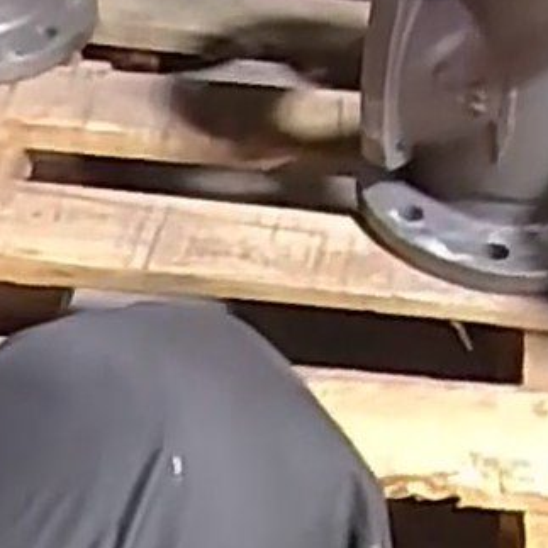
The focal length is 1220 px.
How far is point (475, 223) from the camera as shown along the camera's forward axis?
75.3cm

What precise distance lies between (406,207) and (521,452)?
19.4 cm

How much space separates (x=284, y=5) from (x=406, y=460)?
45.0cm

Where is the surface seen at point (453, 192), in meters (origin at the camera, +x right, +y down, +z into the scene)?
(0.112, -0.050, 0.758)

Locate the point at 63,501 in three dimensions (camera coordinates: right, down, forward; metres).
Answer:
(-0.047, 0.051, 0.273)

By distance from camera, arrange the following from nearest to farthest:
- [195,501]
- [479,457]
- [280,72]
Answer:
1. [195,501]
2. [479,457]
3. [280,72]

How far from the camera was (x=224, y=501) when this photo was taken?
28.0 centimetres

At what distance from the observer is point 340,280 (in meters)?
0.741

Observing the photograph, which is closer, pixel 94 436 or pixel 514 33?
pixel 94 436

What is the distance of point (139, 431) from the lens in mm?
280

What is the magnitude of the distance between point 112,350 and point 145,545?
5.2cm

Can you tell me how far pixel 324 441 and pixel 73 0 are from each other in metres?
0.710

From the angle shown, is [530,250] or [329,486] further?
[530,250]

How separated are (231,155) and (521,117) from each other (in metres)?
0.236

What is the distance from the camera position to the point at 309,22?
0.945 metres

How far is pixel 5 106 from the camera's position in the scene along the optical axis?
0.880 metres

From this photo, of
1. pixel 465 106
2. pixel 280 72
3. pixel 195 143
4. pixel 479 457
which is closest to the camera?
pixel 479 457

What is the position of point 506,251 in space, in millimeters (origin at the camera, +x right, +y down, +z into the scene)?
(142, -13, 741)

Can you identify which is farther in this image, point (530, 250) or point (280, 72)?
point (280, 72)

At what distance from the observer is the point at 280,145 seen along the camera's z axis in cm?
85.1

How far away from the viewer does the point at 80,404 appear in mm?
285

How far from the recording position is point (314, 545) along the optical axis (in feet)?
0.956

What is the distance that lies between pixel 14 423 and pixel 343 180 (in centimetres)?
58.2
